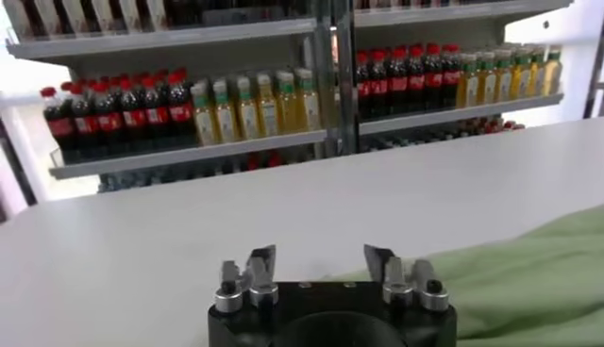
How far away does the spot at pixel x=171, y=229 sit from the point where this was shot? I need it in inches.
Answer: Close to 15.2 inches.
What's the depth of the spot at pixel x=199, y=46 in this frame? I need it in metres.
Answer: 1.212 metres, roughly.
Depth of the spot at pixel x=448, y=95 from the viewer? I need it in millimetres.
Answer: About 1170 millimetres from the camera.
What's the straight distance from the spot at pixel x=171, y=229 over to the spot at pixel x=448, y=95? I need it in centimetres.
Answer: Around 112.4 centimetres, point to point.
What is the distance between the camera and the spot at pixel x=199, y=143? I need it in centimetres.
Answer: Depth: 104.2 centimetres.
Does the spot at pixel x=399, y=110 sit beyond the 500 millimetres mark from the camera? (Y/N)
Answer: Y
